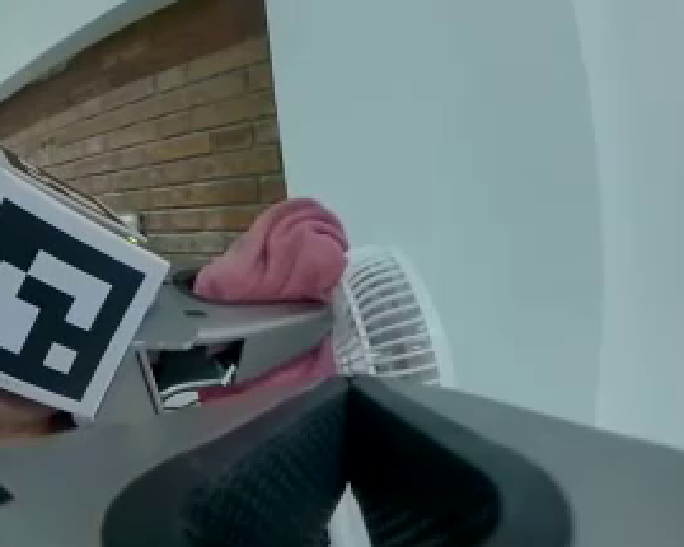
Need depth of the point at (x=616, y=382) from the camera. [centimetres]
Its depth is about 59.2 centimetres.
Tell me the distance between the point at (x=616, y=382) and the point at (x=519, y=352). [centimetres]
The distance is about 29.8 centimetres.
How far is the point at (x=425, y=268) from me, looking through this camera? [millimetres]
It's about 482 millimetres away.
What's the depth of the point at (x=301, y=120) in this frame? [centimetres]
It's about 49.2 centimetres away.
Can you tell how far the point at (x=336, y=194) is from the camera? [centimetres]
About 50.3 centimetres.
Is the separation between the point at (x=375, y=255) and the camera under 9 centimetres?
Nope.
